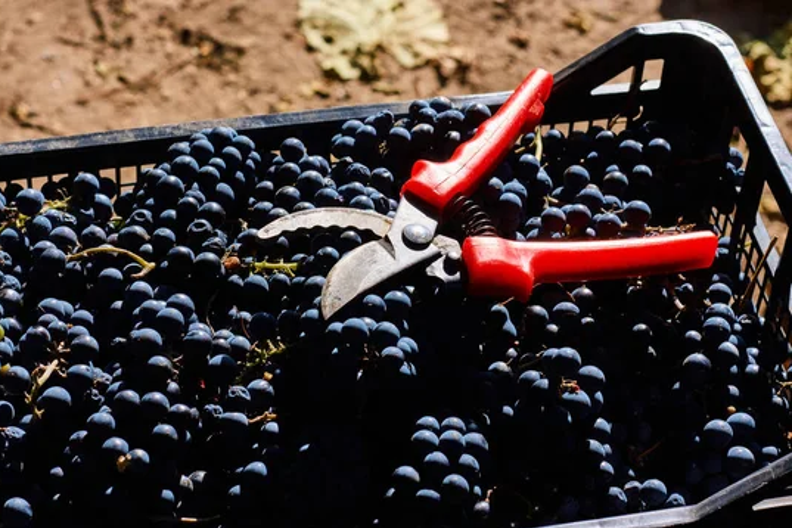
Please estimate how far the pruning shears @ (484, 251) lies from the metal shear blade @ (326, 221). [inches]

About 2.8 inches, straight-line.

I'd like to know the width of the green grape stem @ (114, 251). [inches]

It's about 0.1 inches across.

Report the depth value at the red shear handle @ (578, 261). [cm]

Roughly 73.4 centimeters.

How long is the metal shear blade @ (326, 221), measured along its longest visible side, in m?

Approximately 0.057 meters.

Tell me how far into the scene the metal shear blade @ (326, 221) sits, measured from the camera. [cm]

It's about 73.4 centimeters away.

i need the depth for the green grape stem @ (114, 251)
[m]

The depth is 0.742 meters.

